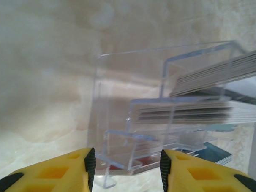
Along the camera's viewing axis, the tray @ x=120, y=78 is 15.2 centimetres out.
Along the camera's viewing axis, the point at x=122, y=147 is 16.2 centimetres out.
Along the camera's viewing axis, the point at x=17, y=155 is 10.5 centimetres out.
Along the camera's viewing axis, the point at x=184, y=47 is 21.3 centimetres out.
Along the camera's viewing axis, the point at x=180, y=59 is 20.6 centimetres out.
